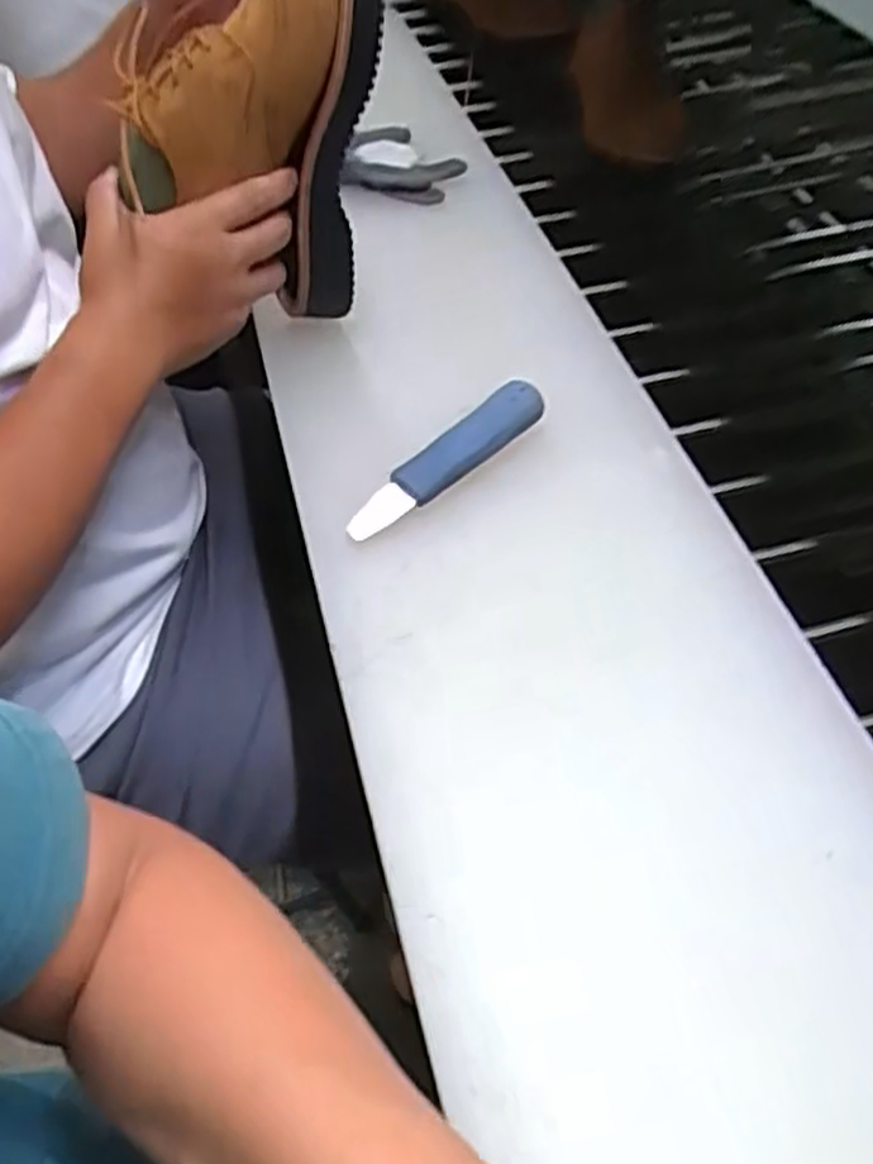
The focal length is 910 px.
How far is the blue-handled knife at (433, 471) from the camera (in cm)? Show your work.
Edges: (349, 537), (538, 389)
Physical size across the line of sight ≈ 14.8 cm
Apparent size = √((538 − 349)² + (537 − 389)²) = 240 px
Depth = focal length × physical size / apparent size = 910 × 14.8 / 240 = 56.1 cm
